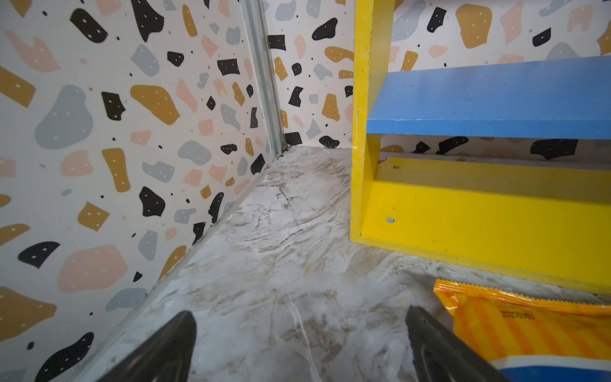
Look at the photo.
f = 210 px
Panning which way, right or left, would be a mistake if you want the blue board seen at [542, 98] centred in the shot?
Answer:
left
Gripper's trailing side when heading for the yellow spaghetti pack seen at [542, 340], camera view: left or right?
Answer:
left
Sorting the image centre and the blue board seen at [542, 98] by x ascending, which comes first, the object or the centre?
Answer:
the centre
